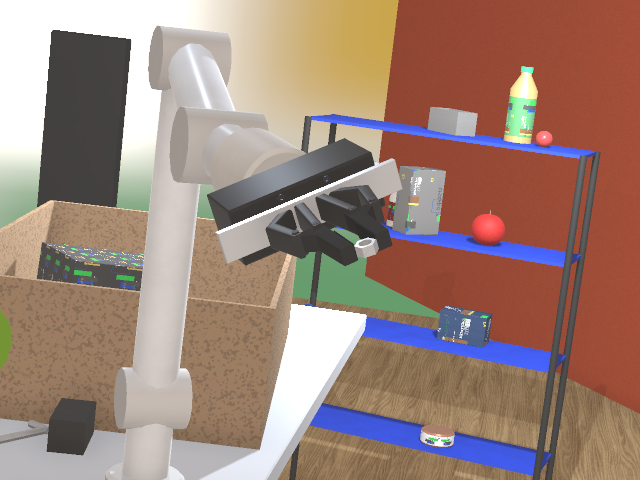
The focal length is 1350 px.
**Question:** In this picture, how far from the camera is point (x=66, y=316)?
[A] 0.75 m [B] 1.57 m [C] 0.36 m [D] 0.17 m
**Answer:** [B] 1.57 m

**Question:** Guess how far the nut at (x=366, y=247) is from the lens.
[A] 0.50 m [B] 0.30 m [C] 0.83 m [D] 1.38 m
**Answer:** [C] 0.83 m

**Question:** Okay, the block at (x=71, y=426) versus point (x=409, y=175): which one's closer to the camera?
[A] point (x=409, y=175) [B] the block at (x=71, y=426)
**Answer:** [B] the block at (x=71, y=426)

